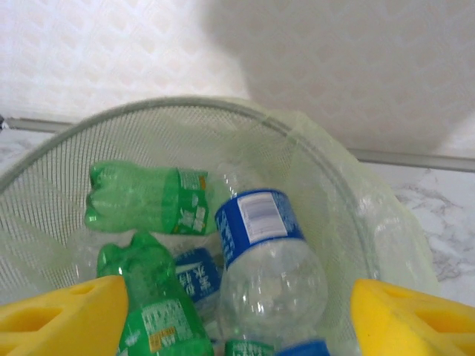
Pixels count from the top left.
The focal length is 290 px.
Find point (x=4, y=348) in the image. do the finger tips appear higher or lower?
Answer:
higher
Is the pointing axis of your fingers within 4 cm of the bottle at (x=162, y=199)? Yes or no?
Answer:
no
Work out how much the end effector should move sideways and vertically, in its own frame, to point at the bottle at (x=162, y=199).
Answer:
left 6.3 cm / down 4.1 cm
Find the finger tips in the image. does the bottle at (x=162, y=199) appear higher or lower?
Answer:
higher
